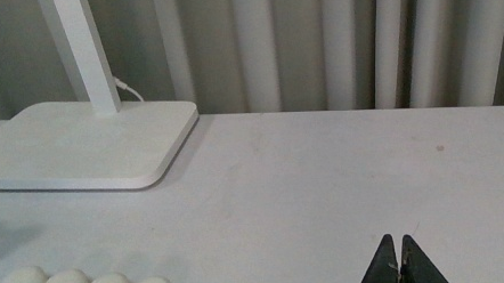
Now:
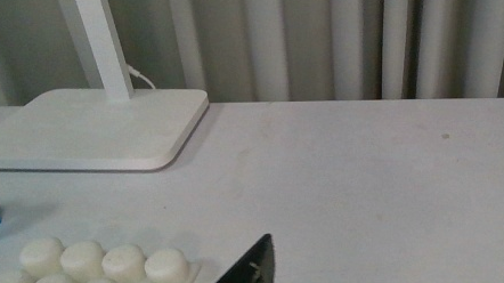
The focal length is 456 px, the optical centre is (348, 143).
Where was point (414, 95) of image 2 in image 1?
[408, 103]
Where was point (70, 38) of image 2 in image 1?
[55, 48]
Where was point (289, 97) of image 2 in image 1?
[280, 107]
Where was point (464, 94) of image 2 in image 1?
[459, 101]
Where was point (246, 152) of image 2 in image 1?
[237, 167]
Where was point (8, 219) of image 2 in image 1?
out of view
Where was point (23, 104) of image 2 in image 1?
[7, 118]
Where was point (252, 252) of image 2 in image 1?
on the gripper
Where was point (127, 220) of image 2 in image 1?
[113, 244]
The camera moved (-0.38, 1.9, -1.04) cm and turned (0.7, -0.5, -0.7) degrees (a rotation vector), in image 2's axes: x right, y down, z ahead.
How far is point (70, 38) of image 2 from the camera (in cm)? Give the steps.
Same point in image 1: (55, 48)
Lens distortion: small
With the camera's turn undone = (55, 48) rotated by (-0.7, 0.5, 0.7) degrees = (62, 51)
Shift in y = 51 − 38 = 13 px
Pixels from centre = 51 − 143 = -92 px
Depth = (focal length × move down − pixels from centre × move ahead) / shift = (456 × 1.9 − (-92) × (-1.04)) / 13 = (866.4 − 95.68) / 13 = 770.72 / 13 = 59.3 cm
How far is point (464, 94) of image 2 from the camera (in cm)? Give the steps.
Same point in image 1: (459, 101)
Lens distortion: small
With the camera's turn undone = (459, 101) rotated by (-0.7, 0.5, 0.7) degrees = (464, 108)
Shift in y = 108 − 94 = 14 px
Pixels from centre = 108 − 143 = -35 px
Depth = (focal length × move down − pixels from centre × move ahead) / shift = (456 × 1.9 − (-35) × (-1.04)) / 14 = (866.4 − 36.4) / 14 = 830 / 14 = 59.3 cm
